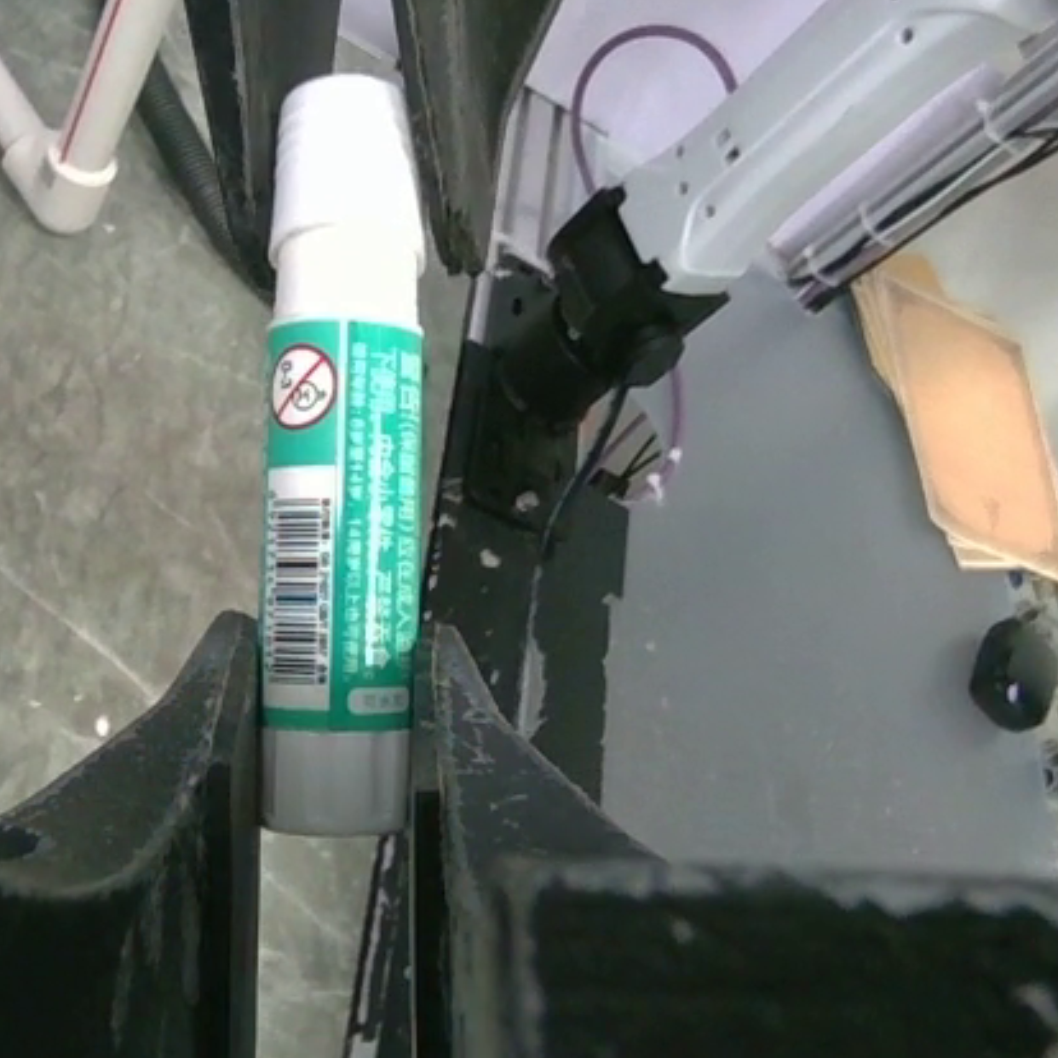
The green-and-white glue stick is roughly 18 mm across.
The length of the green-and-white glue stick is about 89 mm.
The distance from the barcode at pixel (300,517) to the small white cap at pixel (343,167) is 42 mm.
